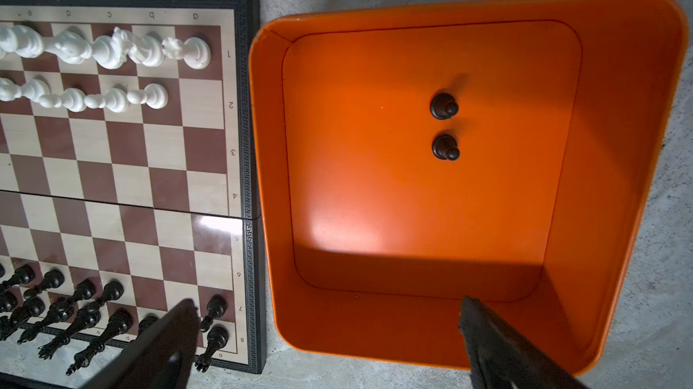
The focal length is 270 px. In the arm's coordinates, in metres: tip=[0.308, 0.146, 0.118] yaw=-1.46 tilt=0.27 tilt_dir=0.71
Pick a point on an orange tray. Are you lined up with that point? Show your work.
Orange tray: pixel (635, 134)
Spot straight below the gripper: (347, 197)
Error right in the picture ≈ 0.134 m
Error up in the picture ≈ 0.054 m
Picture right, in the arm's axes = (cos(yaw), sin(yaw)) = (cos(-1.46), sin(-1.46)) = (0.111, -0.994)
Picture up, in the arm's axes = (-sin(yaw), cos(yaw)) = (0.994, 0.111)
Move = error right * picture right + error up * picture up = 0.134 * (0.111, -0.994) + 0.054 * (0.994, 0.111) = (0.069, -0.127) m
Goal = tip + move = (0.308, 0.146) + (0.069, -0.127) = (0.377, 0.019) m
Distance to move = sqrt(0.069^2 + (-0.127)^2) = 0.145 m
Lined up (within 0.02 m)? 0.145 >= 0.02, so no
